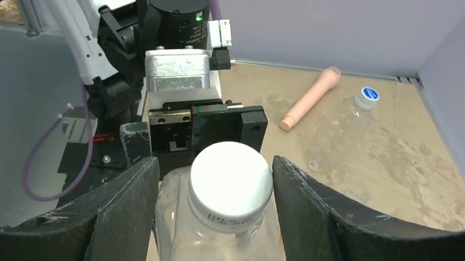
[request] If a sonar at the camera pinged, whose echo would come back first, the white cap at pixel <230, 186> or the small bottle at pixel <348, 129>?
[reply] The white cap
[request] Switching sharp focus from the white cap at pixel <230, 186> to the small bottle at pixel <348, 129>, should the focus distance move farther or nearer?
[reply] Farther
[request] In a Cartesian frame with y pointing up over the image, would subtracting the y of the white cap at pixel <230, 186> from the y of the small bottle at pixel <348, 129> give a negative or positive number?
[reply] Positive
[request] If you cropped inward from the left edge of this photo, which would be cut off first, the white cap at pixel <230, 186> or the small bottle at pixel <348, 129>?
[reply] The white cap
